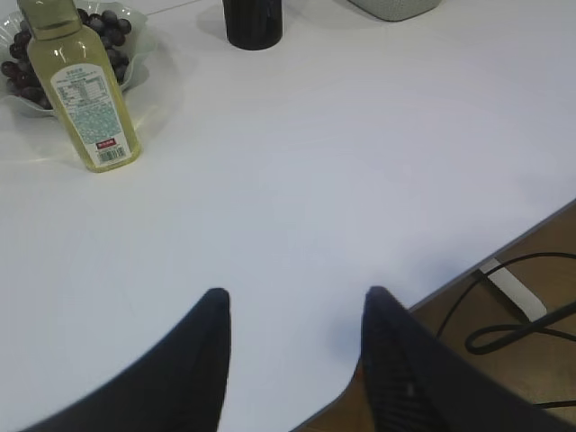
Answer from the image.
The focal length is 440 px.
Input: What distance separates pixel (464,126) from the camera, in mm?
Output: About 515 millimeters
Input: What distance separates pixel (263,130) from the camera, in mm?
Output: About 513 millimeters
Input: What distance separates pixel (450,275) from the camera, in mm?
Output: About 395 millimeters
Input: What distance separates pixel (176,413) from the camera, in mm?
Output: About 69 millimeters
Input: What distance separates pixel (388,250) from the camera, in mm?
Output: About 409 millimeters
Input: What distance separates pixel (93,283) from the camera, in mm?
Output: About 390 millimeters
